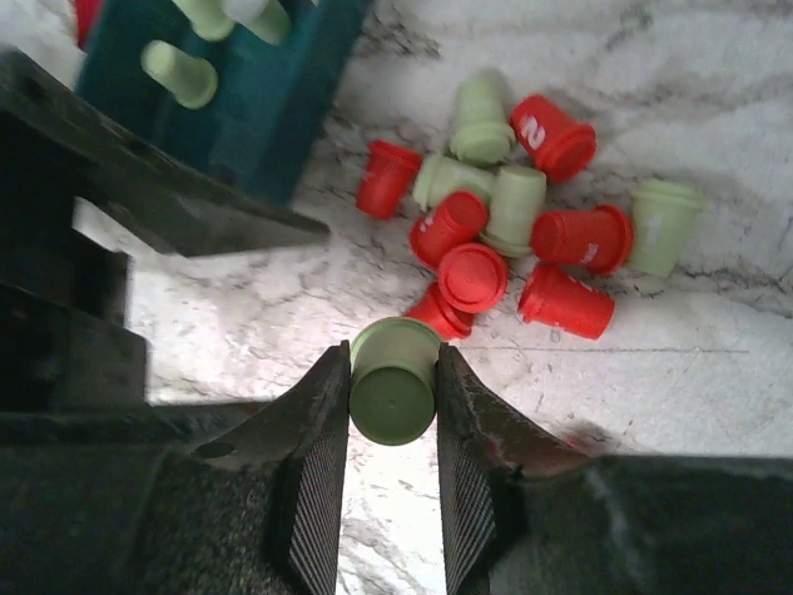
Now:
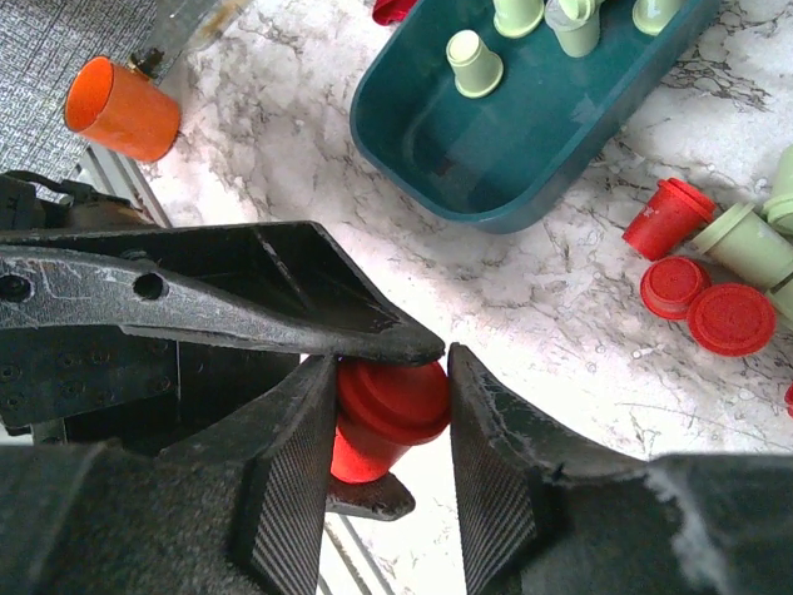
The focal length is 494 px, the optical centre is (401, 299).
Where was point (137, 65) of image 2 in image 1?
out of view
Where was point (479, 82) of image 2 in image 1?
[193, 90]
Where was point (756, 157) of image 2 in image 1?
[446, 102]
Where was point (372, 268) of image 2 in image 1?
[153, 304]
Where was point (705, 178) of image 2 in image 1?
[413, 131]
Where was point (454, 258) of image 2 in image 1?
[224, 270]
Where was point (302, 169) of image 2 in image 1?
hidden
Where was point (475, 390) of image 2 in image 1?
on the gripper
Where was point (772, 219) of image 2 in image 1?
[461, 156]
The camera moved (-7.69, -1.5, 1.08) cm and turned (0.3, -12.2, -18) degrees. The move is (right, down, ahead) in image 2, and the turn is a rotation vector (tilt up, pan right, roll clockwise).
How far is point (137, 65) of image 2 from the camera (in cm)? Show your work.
Same point in image 1: out of view, so can't triangulate
Estimated depth ≈ 55.5 cm
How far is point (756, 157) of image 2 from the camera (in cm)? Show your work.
Same point in image 1: (446, 102)
Lens distortion: small
Without the rotation = (446, 102) rotated by (-0.3, 12.2, 18) degrees = (617, 136)
Parallax in x = 617 − 756 = -139 px
Pixels from centre = 617 − 401 = 216 px
Depth = (focal length × move right − pixels from centre × move ahead) / parallax = (494 × (-7.69) − 216 × 1.08) / (-139) = (-3798.86 − 233.28) / (-139) = -4032.14 / (-139) = 29.0 cm
